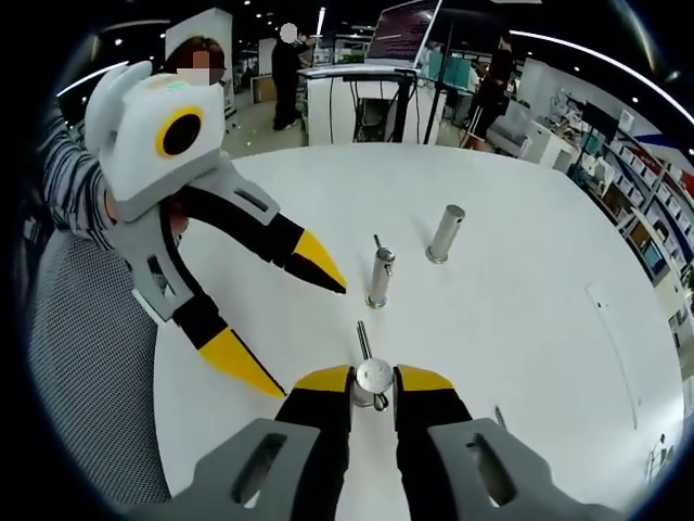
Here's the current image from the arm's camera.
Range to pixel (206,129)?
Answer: 83 millimeters
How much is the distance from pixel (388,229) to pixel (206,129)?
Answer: 217 millimeters
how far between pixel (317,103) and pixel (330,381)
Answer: 1913 millimeters
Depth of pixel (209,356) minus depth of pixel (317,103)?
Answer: -1358 millimeters
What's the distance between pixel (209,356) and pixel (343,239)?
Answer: 188 millimeters
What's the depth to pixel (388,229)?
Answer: 266 millimeters
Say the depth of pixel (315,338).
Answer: 178 millimeters
